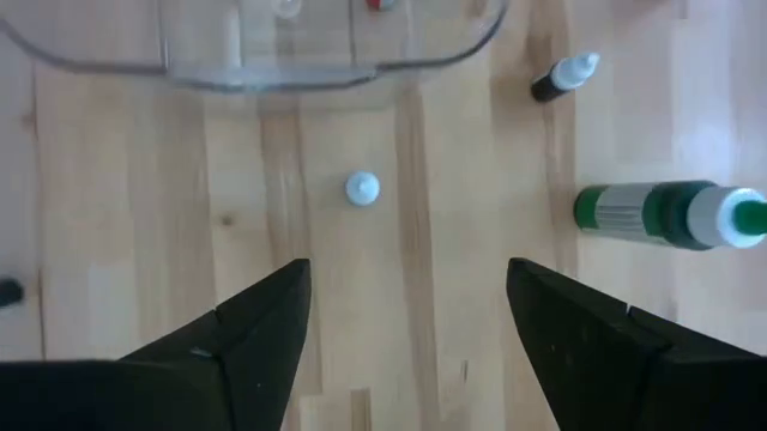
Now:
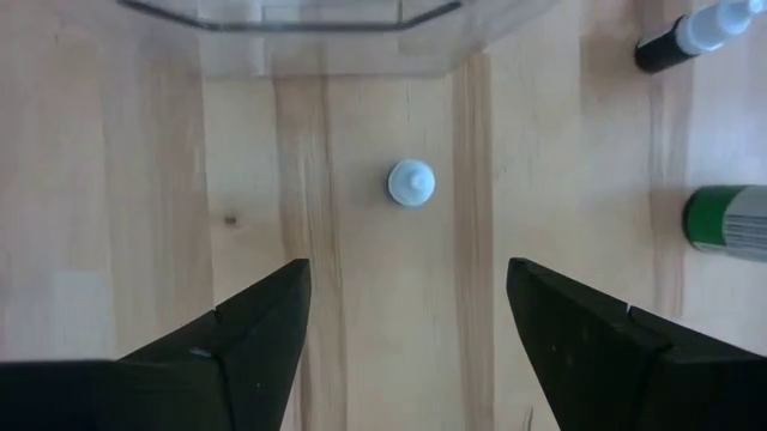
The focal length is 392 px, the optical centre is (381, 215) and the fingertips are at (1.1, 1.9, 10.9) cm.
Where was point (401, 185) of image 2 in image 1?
[355, 190]
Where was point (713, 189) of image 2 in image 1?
[595, 188]
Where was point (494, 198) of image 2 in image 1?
[430, 198]
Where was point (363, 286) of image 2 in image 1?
[331, 270]
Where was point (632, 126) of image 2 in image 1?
[531, 142]
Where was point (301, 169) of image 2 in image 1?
[281, 181]
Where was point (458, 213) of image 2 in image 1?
[400, 210]
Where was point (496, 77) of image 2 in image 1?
[427, 109]
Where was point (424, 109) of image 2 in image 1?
[372, 133]
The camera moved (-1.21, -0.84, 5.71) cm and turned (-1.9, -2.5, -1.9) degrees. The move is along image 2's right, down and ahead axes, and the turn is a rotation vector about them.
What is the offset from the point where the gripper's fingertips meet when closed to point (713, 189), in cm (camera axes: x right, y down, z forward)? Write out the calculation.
Match in image 1: (595, 188)
Lens distortion: small
Corrected for the turn = (595, 188) rotated by (1.9, 2.5, 1.9) degrees = (619, 182)
Parallax in x = 619 - 713 = -94 px
Pixels from centre = 619 - 381 = 238 px
Depth = (focal length * move right - pixels from centre * move ahead) / parallax = (392 * (-1.21) - 238 * 5.71) / (-94) = (-474.32 - 1358.98) / (-94) = -1833.3 / (-94) = 19.5 cm
Right of the camera: about 16.8 cm
Down from the camera: about -1.3 cm
From the fingertips = (right, down, depth) - fingertips = (16.8, -1.3, 19.5) - (1.1, 1.9, 10.9) = (15.7, -3.2, 8.6) cm
Between the fingers? no
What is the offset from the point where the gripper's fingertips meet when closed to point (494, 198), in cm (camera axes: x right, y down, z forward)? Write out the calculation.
Match in image 1: (430, 198)
Lens distortion: small
Corrected for the turn = (430, 198) rotated by (1.9, 2.5, 1.9) degrees = (448, 187)
Parallax in x = 448 - 494 = -46 px
Pixels from centre = 448 - 381 = 67 px
Depth = (focal length * move right - pixels from centre * move ahead) / parallax = (392 * (-1.21) - 67 * 5.71) / (-46) = (-474.32 - 382.57) / (-46) = -856.89 / (-46) = 18.6 cm
Right of the camera = (x - centre x) * depth / focal length = (494 - 381) * 18.6 / 392 = 5.4 cm
Down from the camera = (y - centre y) * depth / focal length = (198 - 215) * 18.6 / 392 = -0.8 cm
From the fingertips = (right, down, depth) - fingertips = (5.4, -0.8, 18.6) - (1.1, 1.9, 10.9) = (4.3, -2.7, 7.7) cm
Between the fingers? no
